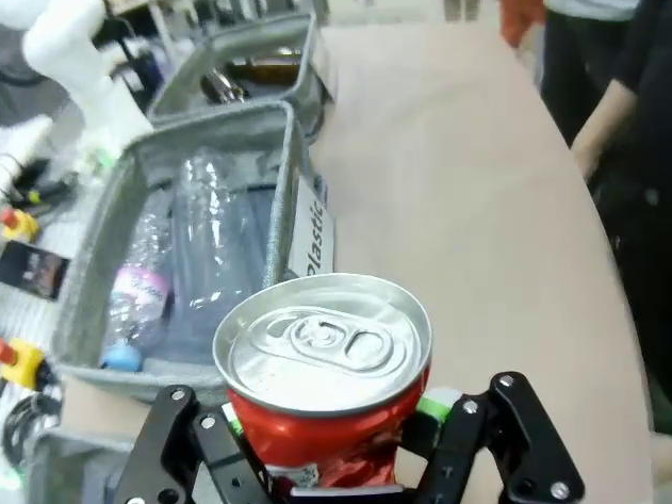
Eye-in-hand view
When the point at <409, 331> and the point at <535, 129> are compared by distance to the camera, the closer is the point at <409, 331>.
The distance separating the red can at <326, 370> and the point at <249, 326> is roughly 3.7cm.
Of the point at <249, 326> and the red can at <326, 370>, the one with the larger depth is the point at <249, 326>.
